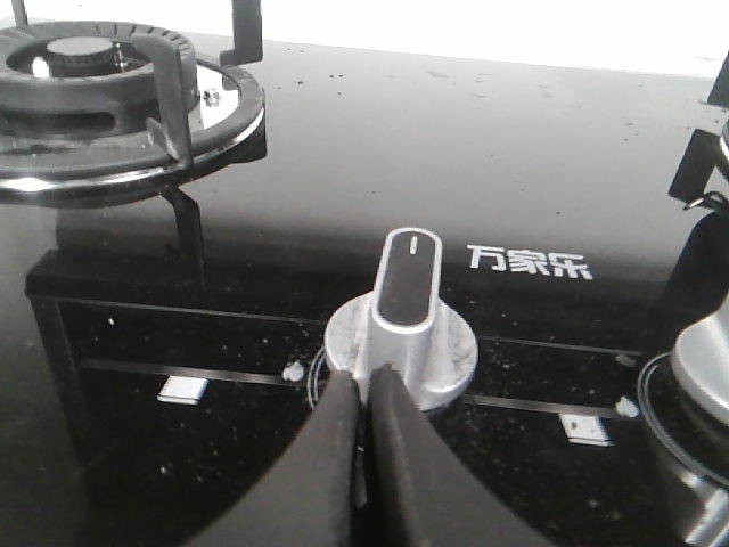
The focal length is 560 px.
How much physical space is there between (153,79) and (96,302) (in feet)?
0.434

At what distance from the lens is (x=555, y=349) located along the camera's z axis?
0.183 metres

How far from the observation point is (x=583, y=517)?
13.6 centimetres

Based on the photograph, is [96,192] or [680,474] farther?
[96,192]

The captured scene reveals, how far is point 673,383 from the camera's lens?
0.174 m

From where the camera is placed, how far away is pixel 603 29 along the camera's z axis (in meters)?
0.528

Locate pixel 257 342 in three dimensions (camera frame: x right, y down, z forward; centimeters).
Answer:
(-3.4, 2.9, 17.8)

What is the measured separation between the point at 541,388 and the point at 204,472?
98 mm

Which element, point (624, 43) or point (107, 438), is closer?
point (107, 438)

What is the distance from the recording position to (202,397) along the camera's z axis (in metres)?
0.160

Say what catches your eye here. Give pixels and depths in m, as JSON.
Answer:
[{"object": "silver hob knob", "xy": [404, 313], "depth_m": 0.131}]

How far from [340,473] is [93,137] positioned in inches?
9.71

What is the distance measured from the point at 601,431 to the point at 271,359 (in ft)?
0.318

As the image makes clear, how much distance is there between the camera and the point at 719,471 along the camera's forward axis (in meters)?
0.148

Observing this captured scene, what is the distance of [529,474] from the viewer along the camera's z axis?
145mm

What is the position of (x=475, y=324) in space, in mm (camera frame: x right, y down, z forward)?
(38, 25, 191)

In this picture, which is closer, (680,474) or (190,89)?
(680,474)

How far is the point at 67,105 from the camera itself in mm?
262
